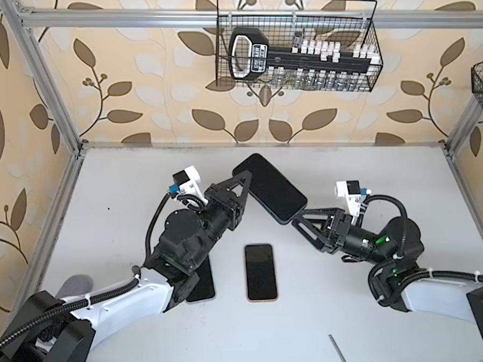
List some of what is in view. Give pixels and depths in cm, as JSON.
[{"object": "black socket set holder", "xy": [318, 61], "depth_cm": 83.5}, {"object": "middle phone in pink case", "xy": [261, 273], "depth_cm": 94.7}]
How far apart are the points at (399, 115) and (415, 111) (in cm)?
4.3
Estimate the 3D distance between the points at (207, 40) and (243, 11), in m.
0.117
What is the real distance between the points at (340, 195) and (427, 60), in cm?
52.3
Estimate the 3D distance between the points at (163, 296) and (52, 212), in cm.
67.7
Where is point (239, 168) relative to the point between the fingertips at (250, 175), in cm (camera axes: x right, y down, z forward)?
-2.3, -1.3, 0.0
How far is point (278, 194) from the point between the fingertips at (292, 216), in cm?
5.8
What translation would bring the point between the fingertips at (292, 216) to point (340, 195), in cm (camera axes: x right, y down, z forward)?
9.4, -4.0, -0.1
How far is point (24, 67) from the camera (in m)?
1.013
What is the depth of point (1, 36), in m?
0.909
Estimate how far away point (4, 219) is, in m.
0.927
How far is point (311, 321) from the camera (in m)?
0.893
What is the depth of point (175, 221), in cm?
62.6
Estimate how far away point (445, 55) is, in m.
1.019
